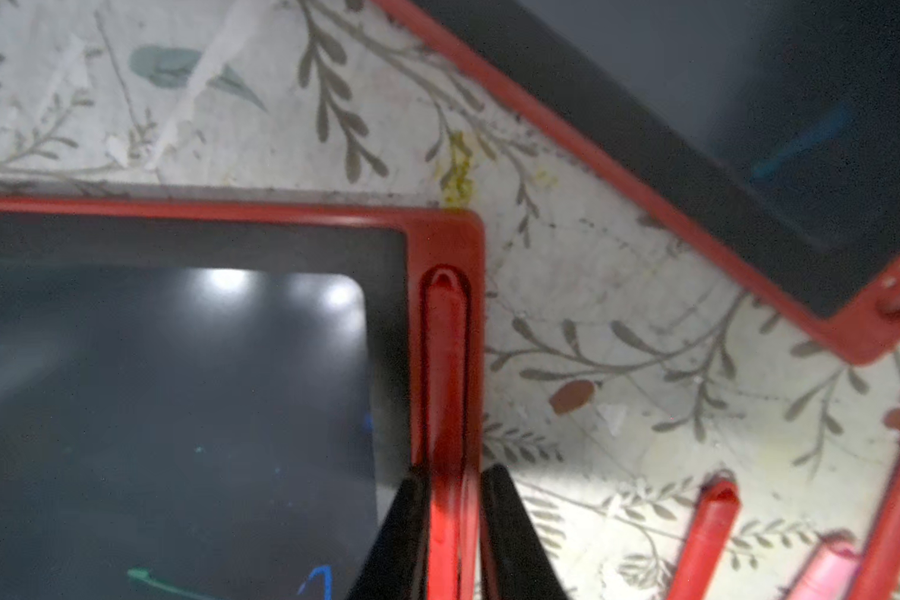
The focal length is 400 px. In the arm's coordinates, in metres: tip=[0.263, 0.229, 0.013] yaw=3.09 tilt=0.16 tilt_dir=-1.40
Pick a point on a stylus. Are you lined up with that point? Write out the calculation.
Stylus: at (448, 379)
Where the gripper would land: (464, 487)
Offset right in the image ~ -0.003 m
Offset up in the image ~ 0.029 m
Image right, in the arm's axes = (cos(yaw), sin(yaw)) = (cos(3.09), sin(3.09)) = (-0.999, 0.052)
Image up, in the arm's axes = (-sin(yaw), cos(yaw)) = (-0.052, -0.999)
Move = offset right * image right + offset up * image up = -0.003 * (-0.999, 0.052) + 0.029 * (-0.052, -0.999) = (0.001, -0.029) m
New position = tip + move = (0.263, 0.229) + (0.001, -0.029) = (0.264, 0.200) m
Distance to move = sqrt(0.001**2 + (-0.029)**2) = 0.029 m
Lined up (within 0.02 m)? 0.029 >= 0.02, so no
